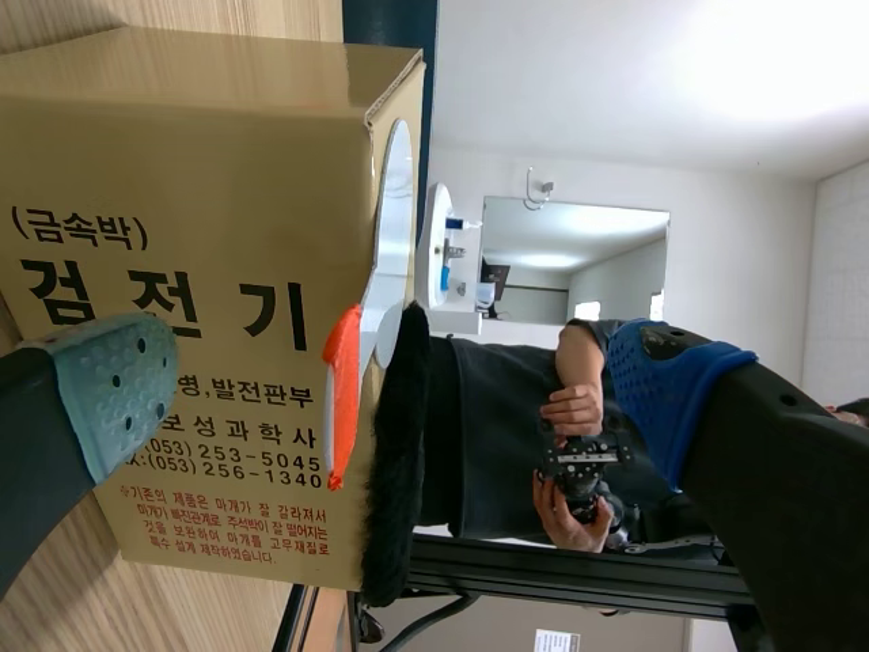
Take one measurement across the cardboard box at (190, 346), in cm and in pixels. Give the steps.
Physical span ≈ 19.2 cm
Edge pixels: (174, 564), (214, 36)
Span in the image = √((214 − 174)² + (564 − 36)²) = 530 px
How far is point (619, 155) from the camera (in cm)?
257.5
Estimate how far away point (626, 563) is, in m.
0.85
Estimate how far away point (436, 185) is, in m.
2.39
